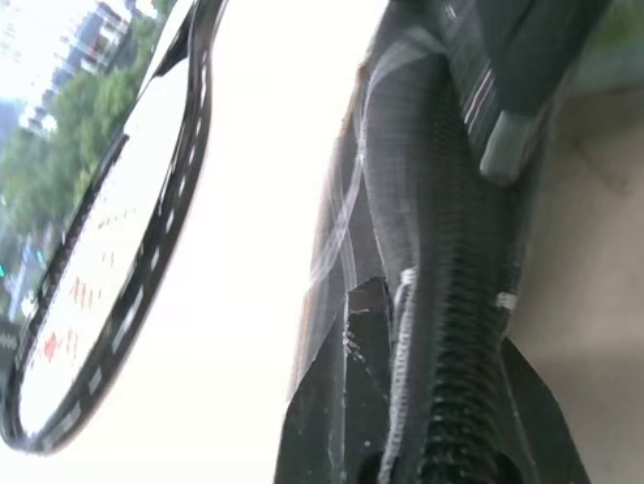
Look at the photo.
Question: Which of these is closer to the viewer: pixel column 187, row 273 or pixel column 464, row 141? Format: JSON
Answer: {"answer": "pixel column 464, row 141"}

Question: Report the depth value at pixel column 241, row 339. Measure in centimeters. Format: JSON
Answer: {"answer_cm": 21.5}

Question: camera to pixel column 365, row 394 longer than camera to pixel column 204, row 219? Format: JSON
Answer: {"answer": false}

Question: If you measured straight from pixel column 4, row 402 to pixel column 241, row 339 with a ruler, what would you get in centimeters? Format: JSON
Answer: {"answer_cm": 30.7}

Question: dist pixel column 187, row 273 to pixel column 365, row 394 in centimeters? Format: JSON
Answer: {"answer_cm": 24.1}

